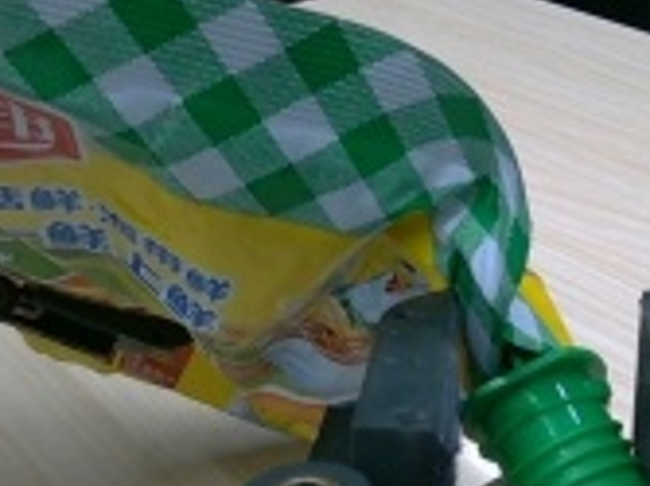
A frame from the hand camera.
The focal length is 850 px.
Pixel [519, 320] is at a depth of 12.1 cm.
The depth of pixel [336, 196] is 12.4 cm.
Depth-wise, of pixel [577, 130] and pixel [437, 429], the nearer is pixel [437, 429].
The image puts pixel [593, 134] at a depth of 45.5 cm.
The vector from pixel [593, 134] to pixel [519, 320] has a length of 36.2 cm.
From pixel [577, 130] to pixel [336, 196] it is 36.7 cm.
